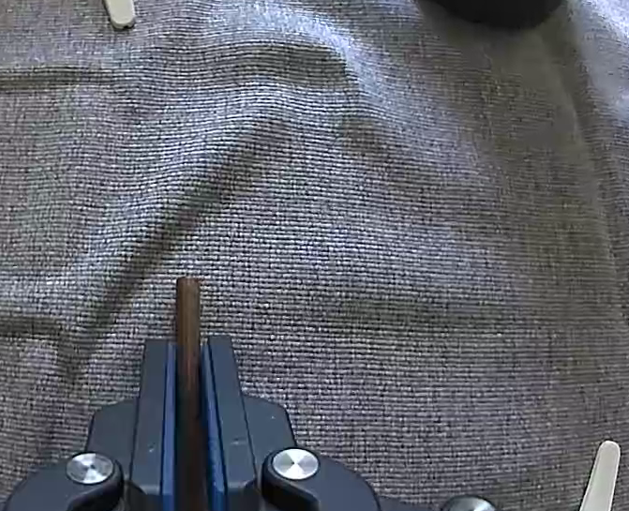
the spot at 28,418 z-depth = 0.118 meters.
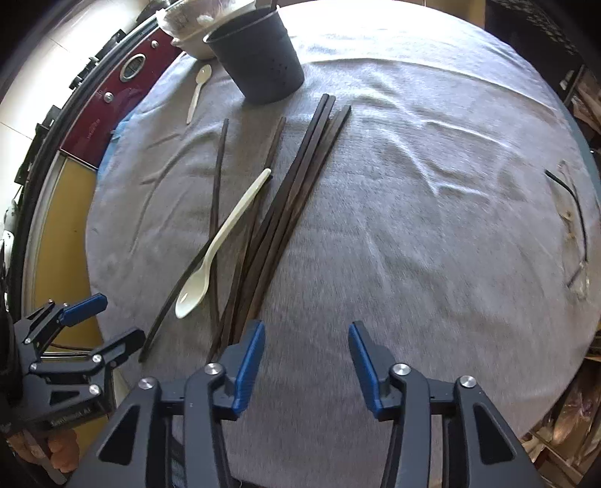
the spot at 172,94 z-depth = 0.288 meters.
